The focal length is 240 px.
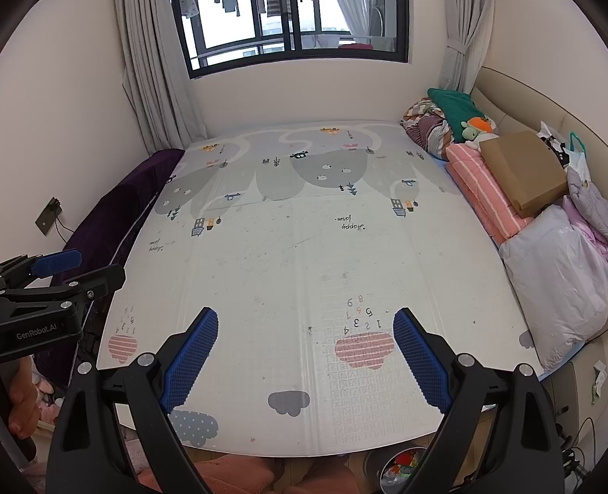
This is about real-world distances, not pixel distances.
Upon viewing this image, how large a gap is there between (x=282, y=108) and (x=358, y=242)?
3.941 feet

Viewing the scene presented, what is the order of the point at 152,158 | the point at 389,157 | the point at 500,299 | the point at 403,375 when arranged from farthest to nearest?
the point at 152,158
the point at 389,157
the point at 500,299
the point at 403,375

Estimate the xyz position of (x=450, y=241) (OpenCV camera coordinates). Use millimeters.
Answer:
(558, -19, 797)

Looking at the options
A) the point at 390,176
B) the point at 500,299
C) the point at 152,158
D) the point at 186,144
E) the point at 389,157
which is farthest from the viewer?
the point at 186,144

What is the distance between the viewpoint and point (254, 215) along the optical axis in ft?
3.10

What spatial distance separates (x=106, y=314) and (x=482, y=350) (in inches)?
53.76

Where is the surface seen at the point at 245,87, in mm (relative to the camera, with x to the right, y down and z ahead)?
(-400, -1085, 1344)

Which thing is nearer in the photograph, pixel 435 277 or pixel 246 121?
pixel 435 277

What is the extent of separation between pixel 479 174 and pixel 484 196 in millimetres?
115

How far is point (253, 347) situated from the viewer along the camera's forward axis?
24.43 inches

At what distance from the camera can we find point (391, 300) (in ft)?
2.23

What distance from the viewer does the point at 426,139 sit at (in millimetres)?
1182

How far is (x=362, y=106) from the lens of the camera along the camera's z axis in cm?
146.3

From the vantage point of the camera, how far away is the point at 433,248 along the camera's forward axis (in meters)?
0.79

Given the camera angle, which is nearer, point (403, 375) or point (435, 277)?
point (403, 375)

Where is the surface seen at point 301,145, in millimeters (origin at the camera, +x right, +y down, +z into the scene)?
(-15, -593, 1320)

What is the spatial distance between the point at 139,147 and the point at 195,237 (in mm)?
1093

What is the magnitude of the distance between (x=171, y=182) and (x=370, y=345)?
132.9 cm

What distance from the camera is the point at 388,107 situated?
4.748 feet

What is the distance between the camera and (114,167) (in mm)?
1086

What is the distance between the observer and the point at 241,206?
98.9cm

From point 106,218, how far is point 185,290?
605 millimetres

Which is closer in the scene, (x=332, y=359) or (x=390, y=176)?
(x=332, y=359)
